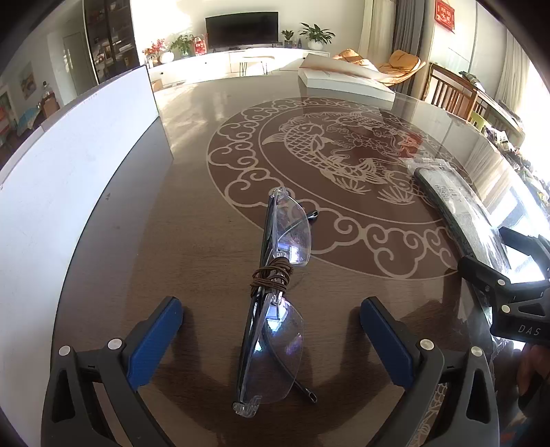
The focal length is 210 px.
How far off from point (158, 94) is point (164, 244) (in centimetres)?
48.9

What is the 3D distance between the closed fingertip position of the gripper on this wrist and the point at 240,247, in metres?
0.04

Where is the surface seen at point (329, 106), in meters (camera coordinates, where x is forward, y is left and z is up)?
(0.278, -0.094, 0.209)

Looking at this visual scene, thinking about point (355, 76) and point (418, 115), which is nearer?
point (418, 115)

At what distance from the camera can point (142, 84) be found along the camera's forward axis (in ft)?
0.68

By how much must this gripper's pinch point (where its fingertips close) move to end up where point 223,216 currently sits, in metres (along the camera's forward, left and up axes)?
(0.020, 0.033, 0.051)

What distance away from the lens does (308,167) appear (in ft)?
0.60

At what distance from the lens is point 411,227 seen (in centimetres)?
14.4

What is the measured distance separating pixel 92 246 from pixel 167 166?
0.359 ft

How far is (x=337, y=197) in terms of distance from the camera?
161mm

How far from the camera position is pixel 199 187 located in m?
0.17

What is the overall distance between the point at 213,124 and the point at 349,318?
0.853 ft

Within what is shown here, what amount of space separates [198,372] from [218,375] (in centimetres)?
1.1

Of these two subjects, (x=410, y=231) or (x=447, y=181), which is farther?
(x=447, y=181)

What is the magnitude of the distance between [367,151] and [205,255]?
0.20 m

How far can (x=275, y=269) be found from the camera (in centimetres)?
9.7

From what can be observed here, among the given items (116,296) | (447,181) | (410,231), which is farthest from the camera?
(447,181)

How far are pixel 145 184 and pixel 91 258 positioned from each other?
8.8 centimetres

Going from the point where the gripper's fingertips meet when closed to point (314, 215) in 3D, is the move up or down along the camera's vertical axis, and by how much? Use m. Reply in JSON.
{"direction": "up", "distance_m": 0.051}

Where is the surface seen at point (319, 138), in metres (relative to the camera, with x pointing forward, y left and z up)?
(0.214, -0.056, 0.113)

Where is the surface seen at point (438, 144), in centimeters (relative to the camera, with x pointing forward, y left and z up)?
(24.1, -28.2, 15.7)

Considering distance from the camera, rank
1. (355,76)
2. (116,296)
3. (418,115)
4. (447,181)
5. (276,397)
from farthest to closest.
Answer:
(355,76), (418,115), (447,181), (116,296), (276,397)

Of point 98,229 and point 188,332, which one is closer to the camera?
point 188,332

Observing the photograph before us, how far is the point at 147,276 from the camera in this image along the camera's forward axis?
12.3cm

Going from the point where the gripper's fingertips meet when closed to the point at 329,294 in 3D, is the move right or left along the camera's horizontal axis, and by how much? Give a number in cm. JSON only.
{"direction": "right", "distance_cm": 3.5}

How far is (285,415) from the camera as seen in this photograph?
0.08 metres

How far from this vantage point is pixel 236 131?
0.22 meters
